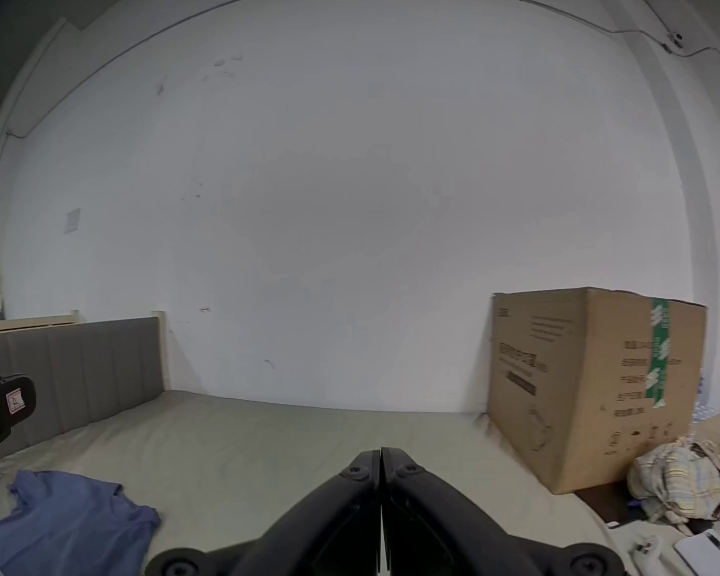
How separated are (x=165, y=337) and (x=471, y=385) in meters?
1.484

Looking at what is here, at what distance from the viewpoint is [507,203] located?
1.139 meters

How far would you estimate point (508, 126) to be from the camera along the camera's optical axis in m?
1.154

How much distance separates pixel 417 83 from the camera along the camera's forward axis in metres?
1.211

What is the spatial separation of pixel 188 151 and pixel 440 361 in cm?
165.9

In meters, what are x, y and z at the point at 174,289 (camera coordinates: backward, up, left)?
(-1.283, 0.018, 0.932)

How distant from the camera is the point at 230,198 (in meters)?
1.271

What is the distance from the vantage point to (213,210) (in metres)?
1.278

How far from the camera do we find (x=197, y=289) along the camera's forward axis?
4.158 feet

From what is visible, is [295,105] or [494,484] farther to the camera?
[295,105]

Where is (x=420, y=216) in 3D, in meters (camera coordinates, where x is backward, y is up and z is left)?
(-1.174, 0.302, -0.245)

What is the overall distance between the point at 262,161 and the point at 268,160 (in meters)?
0.026

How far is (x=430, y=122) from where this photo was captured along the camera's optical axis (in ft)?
3.912

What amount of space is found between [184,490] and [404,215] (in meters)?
1.185

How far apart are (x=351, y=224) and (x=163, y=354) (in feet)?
3.687

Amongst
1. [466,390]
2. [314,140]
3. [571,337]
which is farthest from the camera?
[314,140]

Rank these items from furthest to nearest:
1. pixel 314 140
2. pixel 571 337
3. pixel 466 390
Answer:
pixel 314 140, pixel 466 390, pixel 571 337

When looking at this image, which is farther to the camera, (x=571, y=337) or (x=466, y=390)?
(x=466, y=390)

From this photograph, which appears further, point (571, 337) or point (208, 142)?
point (208, 142)

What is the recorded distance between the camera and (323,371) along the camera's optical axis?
1181 mm

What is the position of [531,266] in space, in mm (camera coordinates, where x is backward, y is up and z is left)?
(-1116, 110, -732)

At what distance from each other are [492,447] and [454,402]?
1.195ft

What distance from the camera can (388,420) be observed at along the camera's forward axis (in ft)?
3.306
